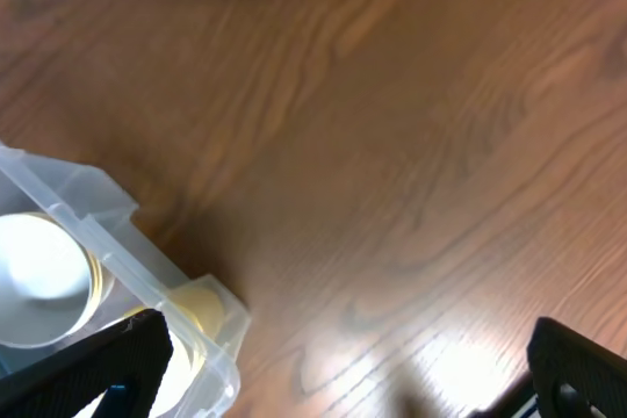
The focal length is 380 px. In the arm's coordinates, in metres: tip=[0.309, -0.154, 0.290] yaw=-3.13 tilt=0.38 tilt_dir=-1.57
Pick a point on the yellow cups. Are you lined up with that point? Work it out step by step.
Yellow cups: at (29, 280)
Where the gripper would land: (343, 227)
Gap right in the picture ≈ -0.312 m
Gap up in the picture ≈ -0.054 m
Picture right, in the arm's axes = (cos(yaw), sin(yaw)) = (cos(-3.13), sin(-3.13)) = (-1.000, -0.012)
Picture up, in the arm's axes = (-sin(yaw), cos(yaw)) = (0.012, -1.000)
Move = gap right × picture right + gap up × picture up = -0.312 × (-1.000, -0.012) + (-0.054) × (0.012, -1.000) = (0.311, 0.058) m
New position = tip + move = (0.309, -0.154) + (0.311, 0.058) = (0.620, -0.096) m
Length of the move = √(0.311² + 0.058²) = 0.316 m
Lined up (within 0.02 m)? 0.316 ≥ 0.02, so no
